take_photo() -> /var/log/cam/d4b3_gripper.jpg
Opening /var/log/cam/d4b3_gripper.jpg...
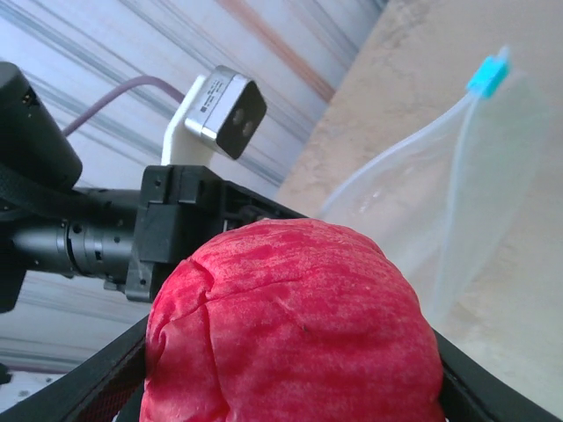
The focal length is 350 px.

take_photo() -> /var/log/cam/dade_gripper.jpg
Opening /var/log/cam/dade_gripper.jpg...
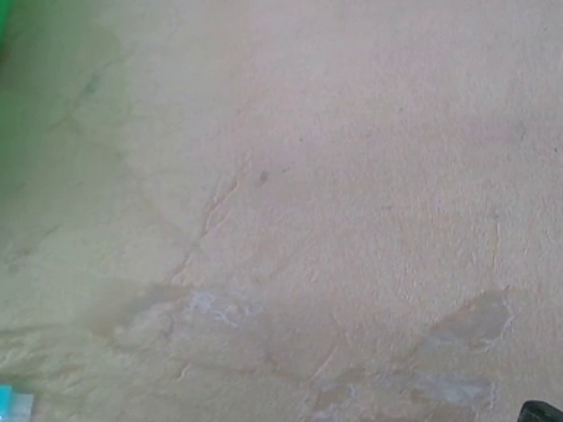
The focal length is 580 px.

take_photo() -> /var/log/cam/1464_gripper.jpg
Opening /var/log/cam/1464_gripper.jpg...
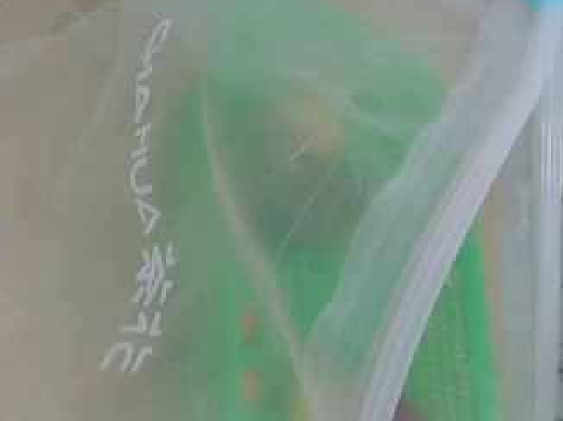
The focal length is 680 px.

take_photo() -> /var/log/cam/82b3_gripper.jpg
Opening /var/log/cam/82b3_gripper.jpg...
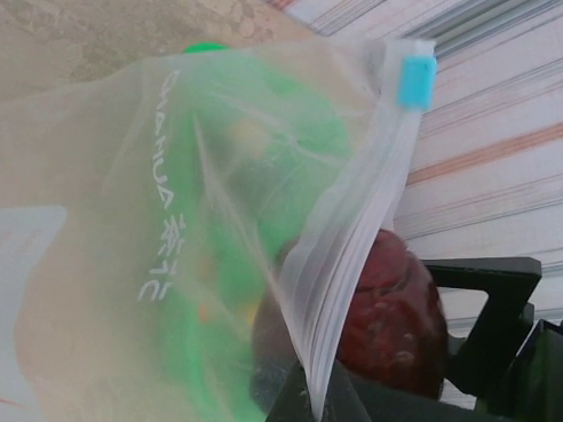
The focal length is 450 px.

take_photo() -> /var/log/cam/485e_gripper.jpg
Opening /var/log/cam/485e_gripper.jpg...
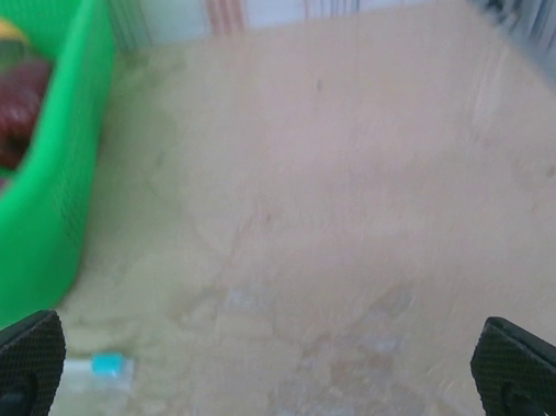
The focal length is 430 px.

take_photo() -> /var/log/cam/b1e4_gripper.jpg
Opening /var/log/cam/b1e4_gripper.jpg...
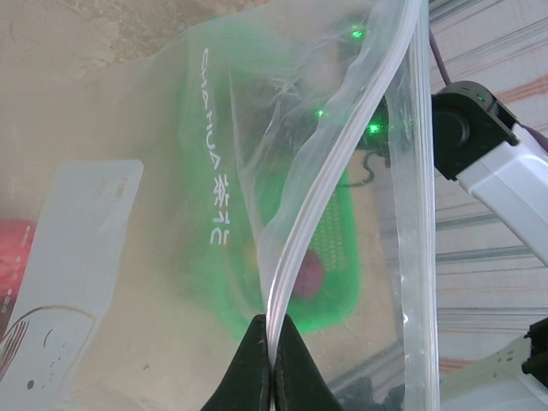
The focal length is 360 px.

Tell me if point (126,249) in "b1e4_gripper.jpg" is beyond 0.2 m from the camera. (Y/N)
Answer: Y.
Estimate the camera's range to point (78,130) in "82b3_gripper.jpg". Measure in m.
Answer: ~0.415 m.
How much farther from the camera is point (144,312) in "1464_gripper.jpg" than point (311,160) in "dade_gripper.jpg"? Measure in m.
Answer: 0.205 m.
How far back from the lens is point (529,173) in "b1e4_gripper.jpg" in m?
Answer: ~0.281 m.
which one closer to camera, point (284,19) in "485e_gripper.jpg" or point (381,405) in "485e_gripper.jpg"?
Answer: Point (381,405) in "485e_gripper.jpg".
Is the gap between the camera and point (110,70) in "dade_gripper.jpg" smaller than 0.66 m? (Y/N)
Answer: Y.
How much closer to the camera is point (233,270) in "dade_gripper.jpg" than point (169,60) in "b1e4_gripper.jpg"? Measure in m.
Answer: 0.269 m.
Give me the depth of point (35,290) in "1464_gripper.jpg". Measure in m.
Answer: ~0.396 m.
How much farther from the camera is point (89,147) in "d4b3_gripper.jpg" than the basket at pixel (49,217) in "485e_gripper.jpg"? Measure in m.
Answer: 0.371 m.
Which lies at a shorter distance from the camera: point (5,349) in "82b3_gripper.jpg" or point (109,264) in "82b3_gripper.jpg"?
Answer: Point (5,349) in "82b3_gripper.jpg".
